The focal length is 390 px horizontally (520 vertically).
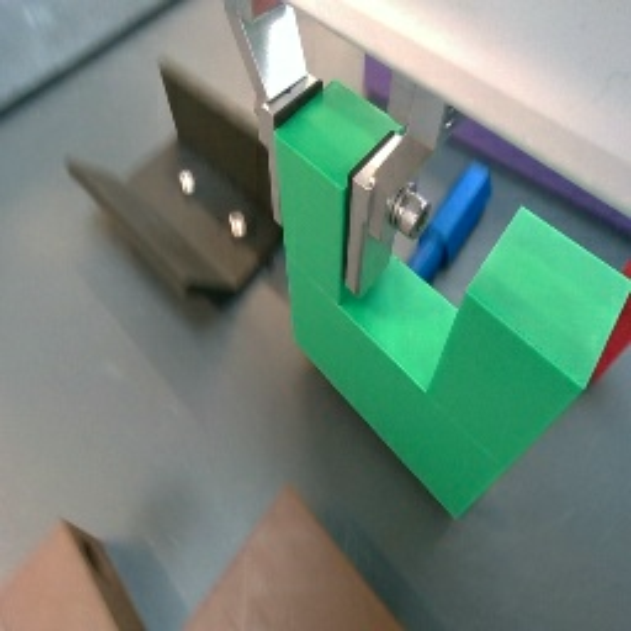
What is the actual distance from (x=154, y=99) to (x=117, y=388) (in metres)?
0.209

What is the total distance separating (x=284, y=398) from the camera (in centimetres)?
20.6

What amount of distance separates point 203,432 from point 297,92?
0.134 meters

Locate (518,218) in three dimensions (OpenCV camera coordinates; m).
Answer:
(0.059, -0.020, 0.107)

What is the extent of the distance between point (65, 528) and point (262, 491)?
8.2 centimetres

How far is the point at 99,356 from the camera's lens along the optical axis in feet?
0.731

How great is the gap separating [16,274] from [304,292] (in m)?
0.210

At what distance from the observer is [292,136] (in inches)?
5.01

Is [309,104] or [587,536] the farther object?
[587,536]

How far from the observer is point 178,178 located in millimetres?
275

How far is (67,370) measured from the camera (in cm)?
21.9

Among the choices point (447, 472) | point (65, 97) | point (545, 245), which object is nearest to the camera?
point (545, 245)

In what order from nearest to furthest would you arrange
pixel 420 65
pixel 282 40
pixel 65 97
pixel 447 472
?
1. pixel 420 65
2. pixel 282 40
3. pixel 447 472
4. pixel 65 97

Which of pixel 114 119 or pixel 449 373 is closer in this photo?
pixel 449 373

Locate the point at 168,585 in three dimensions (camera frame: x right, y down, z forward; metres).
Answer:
(-0.062, 0.090, 0.170)

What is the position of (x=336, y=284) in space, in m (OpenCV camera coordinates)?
(0.011, -0.009, 0.146)

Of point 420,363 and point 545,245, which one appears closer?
point 545,245

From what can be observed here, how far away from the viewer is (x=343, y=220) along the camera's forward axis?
12.5 cm

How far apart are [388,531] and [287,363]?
83mm

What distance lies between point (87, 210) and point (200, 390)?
14.9 cm

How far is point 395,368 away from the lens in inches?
5.71

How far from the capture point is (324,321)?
6.69 inches

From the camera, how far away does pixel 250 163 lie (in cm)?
24.4
